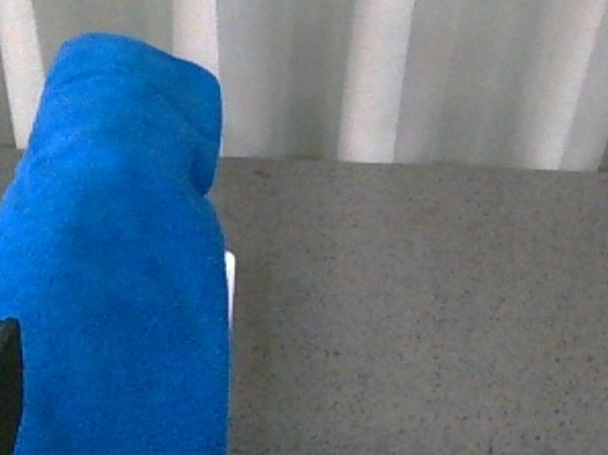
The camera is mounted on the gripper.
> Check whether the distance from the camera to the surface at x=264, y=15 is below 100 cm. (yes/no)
Yes
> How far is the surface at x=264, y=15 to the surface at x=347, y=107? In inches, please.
Estimated: 4.3 in.
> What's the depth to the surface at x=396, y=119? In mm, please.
It's 682 mm away.
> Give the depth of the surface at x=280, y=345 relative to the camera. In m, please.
Depth: 0.513 m.
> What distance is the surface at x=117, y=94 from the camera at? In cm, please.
Maybe 41.8 cm.
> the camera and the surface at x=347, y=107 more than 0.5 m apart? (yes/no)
Yes
